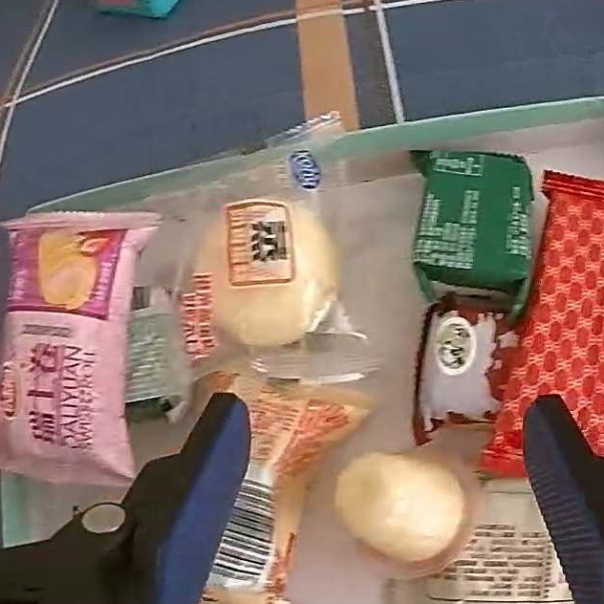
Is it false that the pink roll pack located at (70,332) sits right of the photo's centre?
yes

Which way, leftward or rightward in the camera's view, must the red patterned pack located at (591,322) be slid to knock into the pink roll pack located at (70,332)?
leftward

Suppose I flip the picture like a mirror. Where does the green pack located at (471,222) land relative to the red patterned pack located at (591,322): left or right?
right

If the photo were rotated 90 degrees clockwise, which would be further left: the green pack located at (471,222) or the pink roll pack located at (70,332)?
the pink roll pack

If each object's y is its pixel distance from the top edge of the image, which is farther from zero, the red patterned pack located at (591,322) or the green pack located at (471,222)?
the red patterned pack

